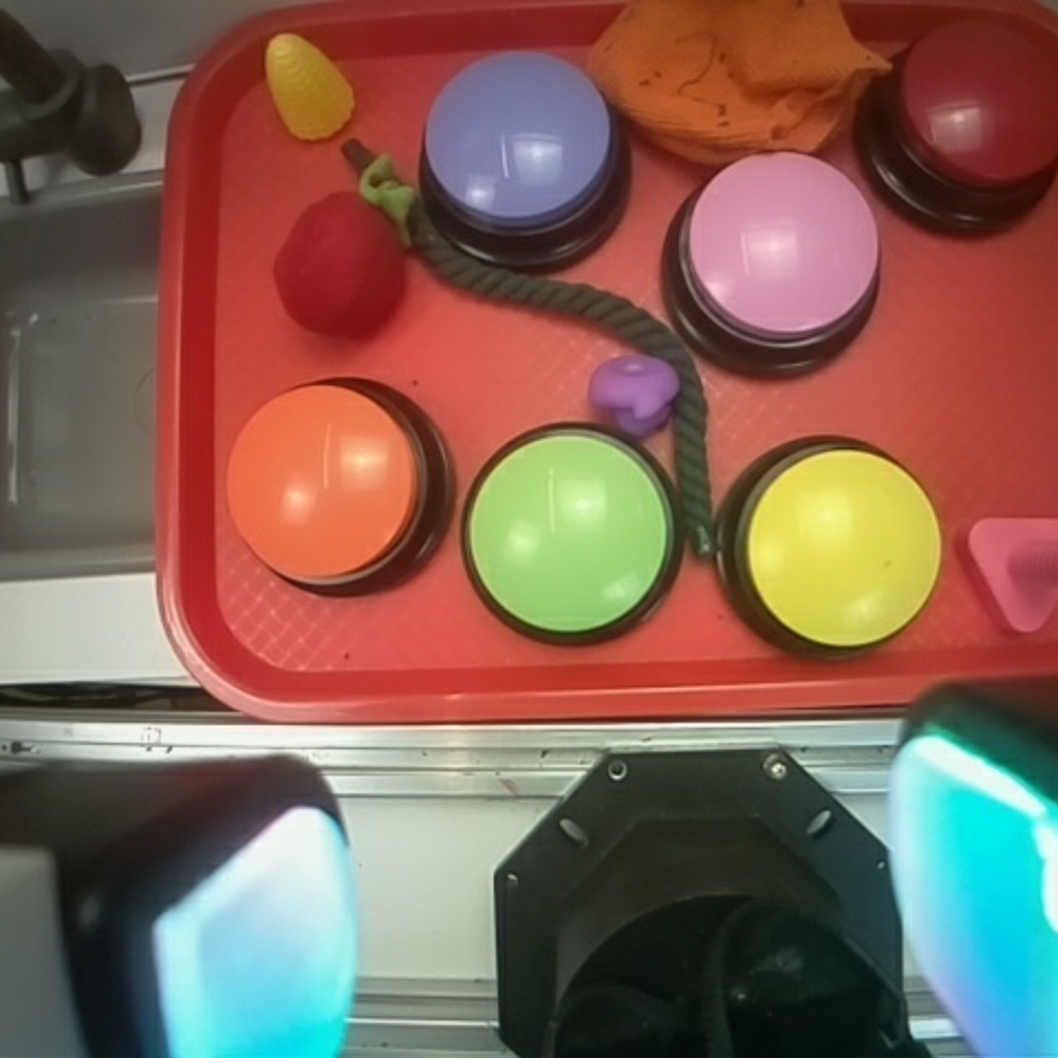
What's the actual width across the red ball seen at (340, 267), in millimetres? 44 mm
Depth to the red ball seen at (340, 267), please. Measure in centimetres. 25.2 cm
